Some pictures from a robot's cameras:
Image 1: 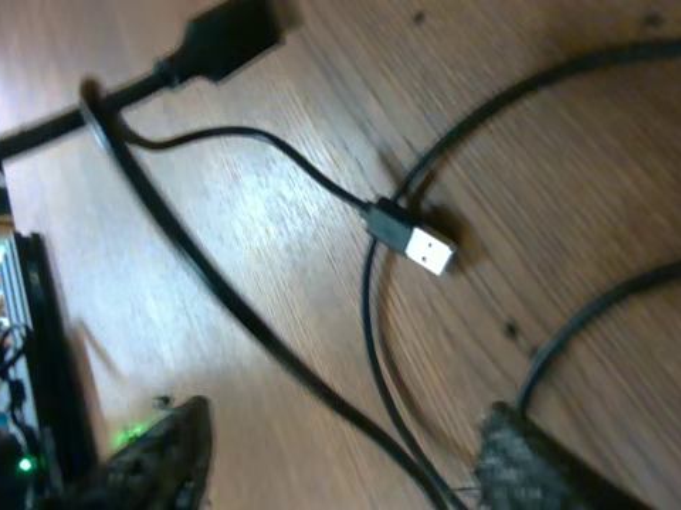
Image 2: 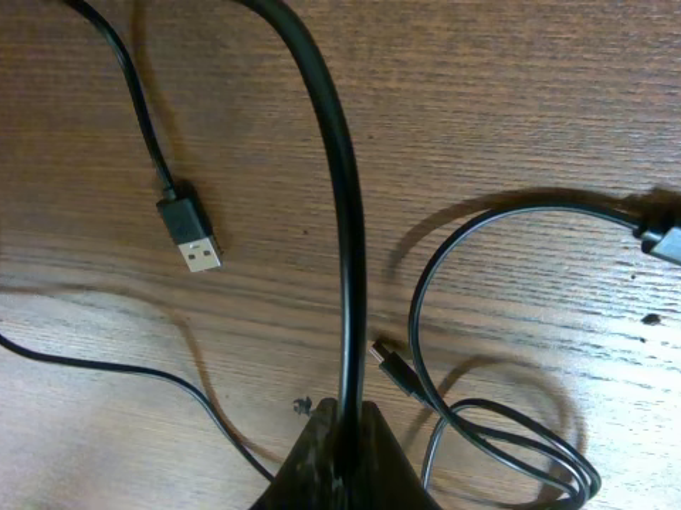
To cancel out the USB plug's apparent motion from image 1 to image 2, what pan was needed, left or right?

Left

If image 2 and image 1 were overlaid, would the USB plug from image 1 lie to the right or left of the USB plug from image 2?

Right

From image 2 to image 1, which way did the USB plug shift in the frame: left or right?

Right

